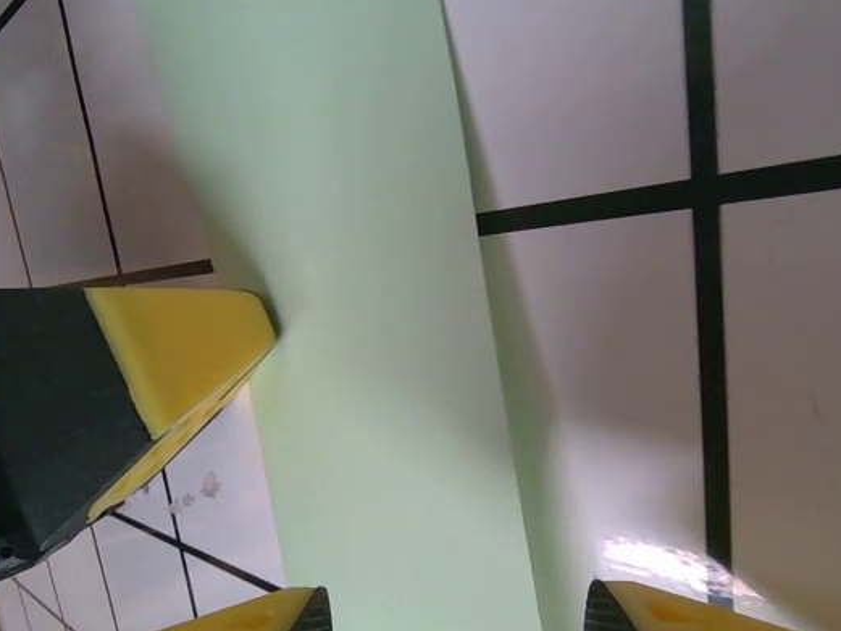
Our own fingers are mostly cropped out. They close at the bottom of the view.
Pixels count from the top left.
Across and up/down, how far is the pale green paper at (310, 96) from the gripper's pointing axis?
Left by 3.1 cm / up by 6.6 cm.
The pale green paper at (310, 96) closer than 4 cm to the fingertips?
Nope.
